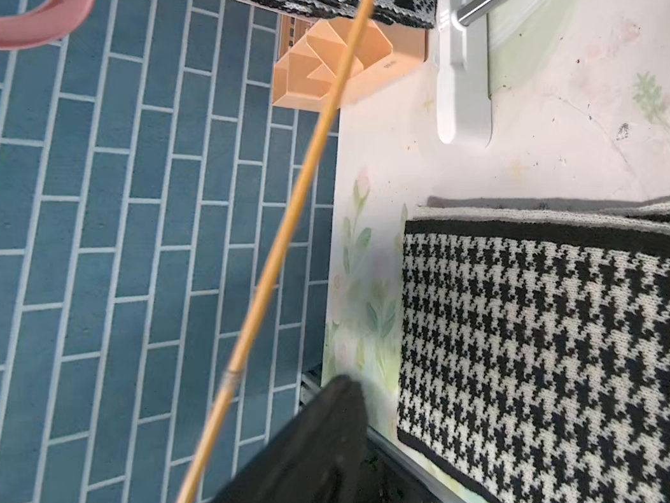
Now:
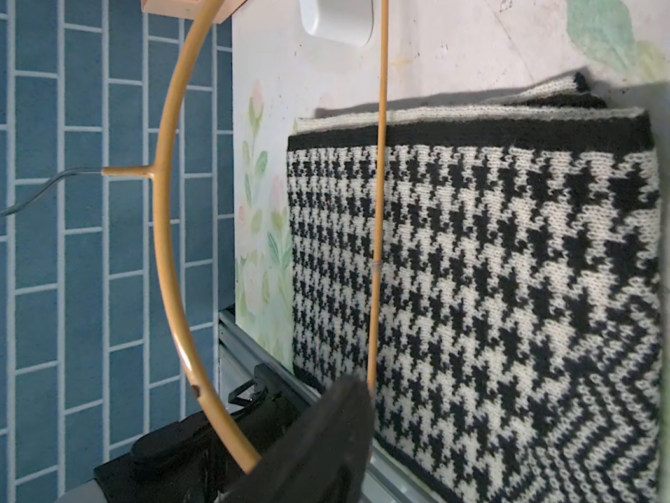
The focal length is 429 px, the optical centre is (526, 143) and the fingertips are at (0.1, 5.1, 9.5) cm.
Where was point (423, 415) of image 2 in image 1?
[545, 480]
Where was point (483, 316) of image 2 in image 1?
[609, 391]
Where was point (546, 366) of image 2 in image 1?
out of view
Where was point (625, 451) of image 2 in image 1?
out of view
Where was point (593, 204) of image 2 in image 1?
out of view
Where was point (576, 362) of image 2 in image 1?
out of view
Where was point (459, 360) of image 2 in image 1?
[583, 430]
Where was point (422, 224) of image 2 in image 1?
[547, 308]
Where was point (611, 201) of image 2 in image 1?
out of view
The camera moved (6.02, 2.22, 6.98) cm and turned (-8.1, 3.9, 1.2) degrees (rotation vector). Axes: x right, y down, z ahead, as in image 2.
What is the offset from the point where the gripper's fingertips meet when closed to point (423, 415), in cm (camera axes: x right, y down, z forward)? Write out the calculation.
Same point in image 1: (545, 480)
Lens distortion: small
With the camera's turn undone = (545, 480) rotated by (8.1, -3.9, -1.2) degrees = (521, 391)
Parallax in x = 521 - 423 = 98 px
Pixels from centre = 521 - 526 = -5 px
Depth = (focal length × move right - pixels from centre × move ahead) / parallax = (429 × 6.02 - (-5) × 6.98) / 98 = (2582.58 - (-34.9)) / 98 = 2617.48 / 98 = 26.7 cm
Right of the camera ≈ -6.4 cm
Down from the camera ≈ 15.8 cm
Offset = (right, down, depth) - fingertips = (-6.4, 15.8, 26.7) - (0.1, 5.1, 9.5) = (-6.5, 10.7, 17.2) cm
Between the fingers? no
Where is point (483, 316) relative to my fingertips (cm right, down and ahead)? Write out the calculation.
Same point in image 1: (609, 391)
Lens distortion: small
With the camera's turn undone = (609, 391) rotated by (8.1, -3.9, -1.2) degrees = (579, 312)
Parallax in x = 579 - 483 = 96 px
Pixels from centre = 579 - 526 = 53 px
Depth = (focal length × move right - pixels from centre × move ahead) / parallax = (429 × 6.02 - 53 × 6.98) / 96 = (2582.58 - 369.94) / 96 = 2212.64 / 96 = 23.0 cm
Right of the camera ≈ -2.3 cm
Down from the camera ≈ 8.6 cm
Offset = (right, down, depth) - fingertips = (-2.3, 8.6, 23.0) - (0.1, 5.1, 9.5) = (-2.4, 3.5, 13.5) cm
Between the fingers? no
